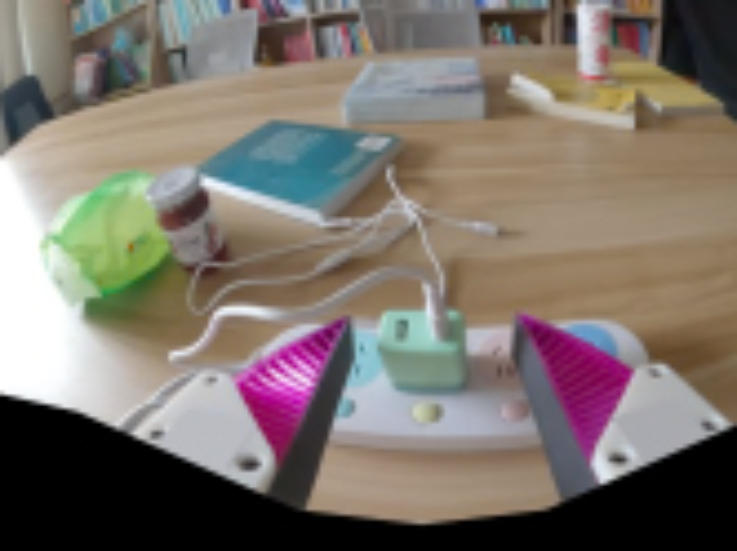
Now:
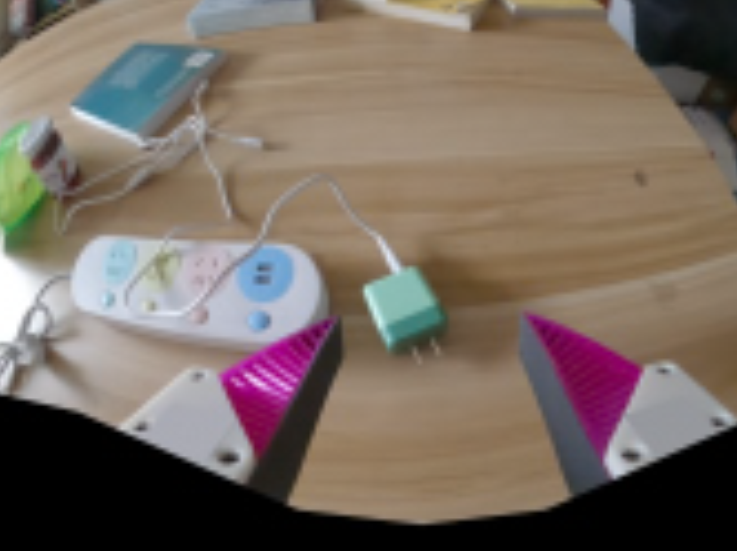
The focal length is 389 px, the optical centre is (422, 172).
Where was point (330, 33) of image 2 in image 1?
[507, 129]
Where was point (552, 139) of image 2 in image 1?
out of view
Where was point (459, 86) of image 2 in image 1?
[652, 177]
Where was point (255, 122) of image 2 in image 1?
[471, 209]
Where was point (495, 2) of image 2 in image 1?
[640, 104]
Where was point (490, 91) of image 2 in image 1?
[677, 180]
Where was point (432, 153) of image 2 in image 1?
[660, 234]
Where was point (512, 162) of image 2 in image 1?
[720, 236]
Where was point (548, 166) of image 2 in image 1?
out of view
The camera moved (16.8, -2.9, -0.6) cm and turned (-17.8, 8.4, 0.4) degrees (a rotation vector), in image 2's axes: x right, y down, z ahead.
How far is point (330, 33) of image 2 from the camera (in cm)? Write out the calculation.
Same point in image 1: (507, 129)
Lens distortion: too large to triangulate
Estimated depth ≈ 50.4 cm
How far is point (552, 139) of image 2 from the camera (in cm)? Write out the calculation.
Same point in image 1: out of view, so can't triangulate
Estimated depth ≈ 36.8 cm
